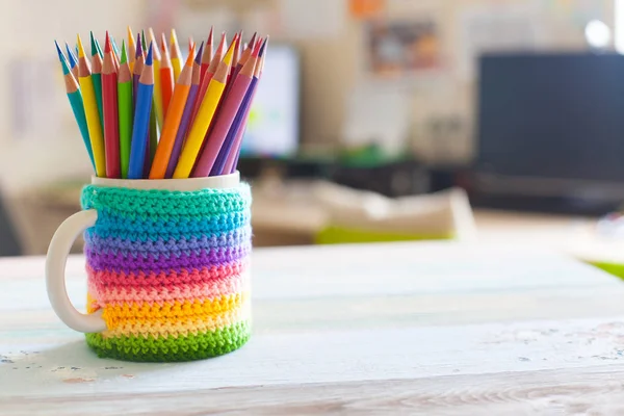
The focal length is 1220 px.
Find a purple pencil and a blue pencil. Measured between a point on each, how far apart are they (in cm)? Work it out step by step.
Purple pencil: pixel (185, 114), depth ≈ 68.4 cm
Blue pencil: pixel (141, 119), depth ≈ 67.2 cm
Gap in the image plane ≈ 2.3 cm
Depth gap = 68.4 - 67.2 = 1.2 cm
Total distance = sqrt(gap in the image plane^2 + depth gap^2) = sqrt(2.3^2 + 1.2^2) = 2.6 cm
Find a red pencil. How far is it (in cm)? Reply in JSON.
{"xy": [110, 112], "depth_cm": 67.9}
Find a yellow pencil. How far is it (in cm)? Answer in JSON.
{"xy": [92, 111], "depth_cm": 68.5}
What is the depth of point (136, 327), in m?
0.685
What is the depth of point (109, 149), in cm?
69.0
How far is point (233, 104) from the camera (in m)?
0.682
